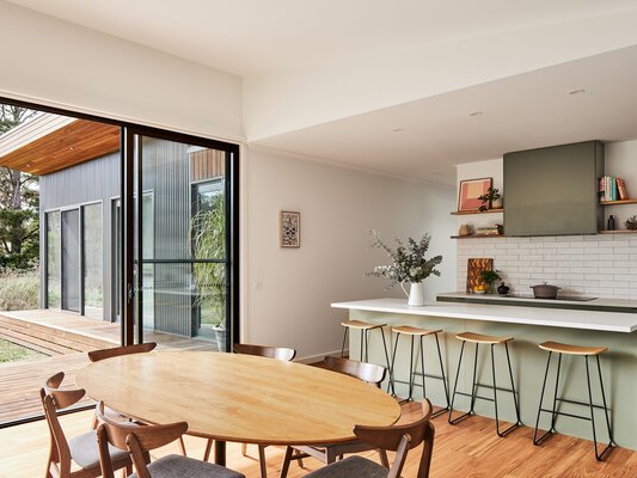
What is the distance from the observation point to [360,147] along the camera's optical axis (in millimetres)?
5673

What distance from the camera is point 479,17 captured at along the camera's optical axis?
131 inches

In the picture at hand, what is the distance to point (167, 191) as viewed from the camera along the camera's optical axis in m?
4.93

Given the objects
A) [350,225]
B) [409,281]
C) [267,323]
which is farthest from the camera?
[350,225]

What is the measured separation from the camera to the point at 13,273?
5.59 m

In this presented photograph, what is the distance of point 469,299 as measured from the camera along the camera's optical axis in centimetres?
611

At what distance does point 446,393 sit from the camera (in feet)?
14.7

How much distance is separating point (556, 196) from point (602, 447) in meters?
2.98

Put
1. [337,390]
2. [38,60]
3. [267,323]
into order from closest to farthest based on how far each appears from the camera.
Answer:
[337,390] < [38,60] < [267,323]

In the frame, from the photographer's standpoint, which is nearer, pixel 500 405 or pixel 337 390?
pixel 337 390

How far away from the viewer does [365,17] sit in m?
3.56

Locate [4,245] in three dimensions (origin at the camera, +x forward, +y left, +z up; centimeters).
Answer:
(545, 343, -7)

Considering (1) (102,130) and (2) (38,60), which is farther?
(1) (102,130)

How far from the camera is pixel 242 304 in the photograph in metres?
5.47

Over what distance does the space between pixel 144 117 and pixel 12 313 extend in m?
4.13

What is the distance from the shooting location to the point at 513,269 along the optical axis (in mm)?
6463

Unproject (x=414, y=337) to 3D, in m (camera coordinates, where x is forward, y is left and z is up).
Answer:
(4.73, -0.89, -0.92)

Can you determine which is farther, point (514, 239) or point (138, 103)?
point (514, 239)

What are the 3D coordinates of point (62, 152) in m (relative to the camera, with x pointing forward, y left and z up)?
(6.70, 3.43, 1.16)

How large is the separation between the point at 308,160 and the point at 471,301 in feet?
8.61

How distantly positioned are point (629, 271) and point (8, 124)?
693 centimetres

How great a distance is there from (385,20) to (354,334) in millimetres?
2917

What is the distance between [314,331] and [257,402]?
4.25m
